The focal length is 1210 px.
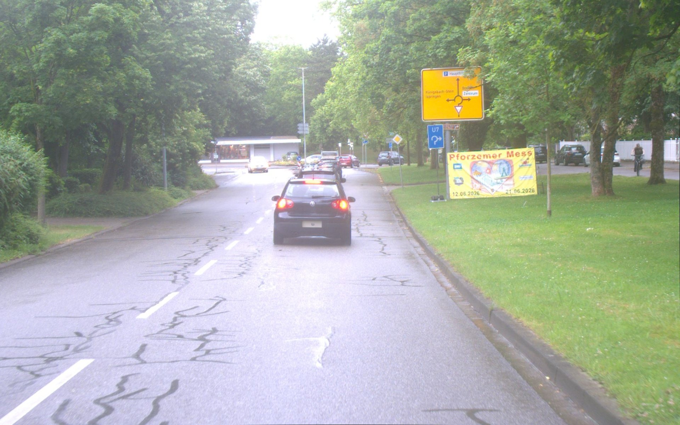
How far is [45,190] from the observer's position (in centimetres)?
2761

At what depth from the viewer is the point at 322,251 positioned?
23819mm

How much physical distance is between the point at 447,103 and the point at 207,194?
1921cm

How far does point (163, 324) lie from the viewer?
12.6 m

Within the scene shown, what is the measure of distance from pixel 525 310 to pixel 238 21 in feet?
97.1

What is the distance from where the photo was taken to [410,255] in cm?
2320

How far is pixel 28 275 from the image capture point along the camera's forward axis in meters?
20.1

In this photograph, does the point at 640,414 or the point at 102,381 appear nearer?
the point at 640,414

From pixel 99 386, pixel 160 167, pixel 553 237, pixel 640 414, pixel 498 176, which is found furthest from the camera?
pixel 160 167

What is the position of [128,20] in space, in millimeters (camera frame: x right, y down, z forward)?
(-5626, -5006, 32583)

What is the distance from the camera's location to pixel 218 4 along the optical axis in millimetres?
40654

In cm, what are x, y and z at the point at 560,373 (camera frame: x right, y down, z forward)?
(172, 126, 934)

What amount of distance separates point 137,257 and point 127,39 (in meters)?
14.3

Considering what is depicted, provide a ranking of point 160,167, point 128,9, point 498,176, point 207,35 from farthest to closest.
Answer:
point 160,167
point 498,176
point 207,35
point 128,9

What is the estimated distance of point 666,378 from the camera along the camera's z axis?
8185mm

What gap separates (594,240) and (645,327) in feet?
39.1

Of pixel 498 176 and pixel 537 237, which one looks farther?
pixel 498 176

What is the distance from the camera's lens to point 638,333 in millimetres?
10581

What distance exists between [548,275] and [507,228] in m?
11.4

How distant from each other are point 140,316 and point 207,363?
11.5 feet

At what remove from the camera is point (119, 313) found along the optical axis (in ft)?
45.0

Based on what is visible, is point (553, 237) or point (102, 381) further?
point (553, 237)

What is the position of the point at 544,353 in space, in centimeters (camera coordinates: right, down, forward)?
(175, 122, 1026)
